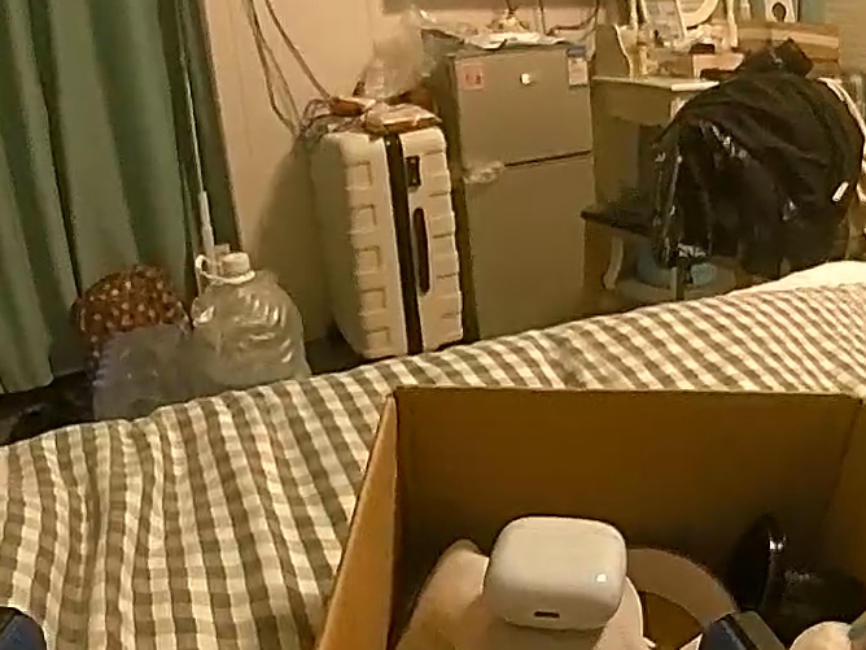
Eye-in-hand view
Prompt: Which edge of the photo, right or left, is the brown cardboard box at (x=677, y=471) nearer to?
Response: Right.

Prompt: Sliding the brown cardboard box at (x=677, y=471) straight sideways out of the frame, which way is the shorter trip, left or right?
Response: Right.

